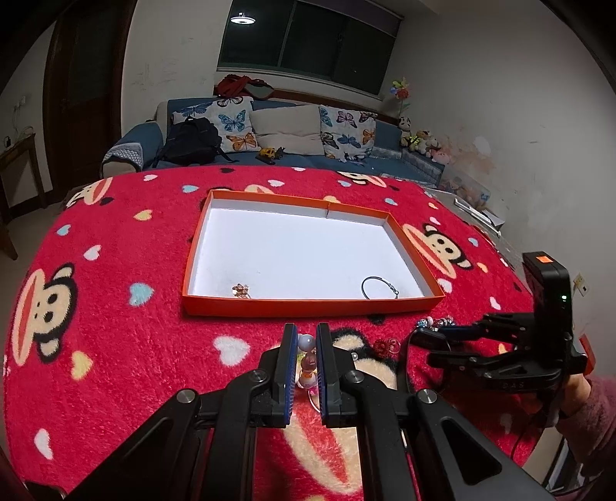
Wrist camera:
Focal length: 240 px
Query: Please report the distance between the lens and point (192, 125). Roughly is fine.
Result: 115 cm.
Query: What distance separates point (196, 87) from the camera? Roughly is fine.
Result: 127 cm.
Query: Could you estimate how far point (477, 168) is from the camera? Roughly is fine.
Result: 160 cm.
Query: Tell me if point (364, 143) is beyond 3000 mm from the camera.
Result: No.
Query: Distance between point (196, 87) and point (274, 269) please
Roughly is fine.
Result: 190 cm.
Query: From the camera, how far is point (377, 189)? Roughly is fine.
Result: 53 cm.
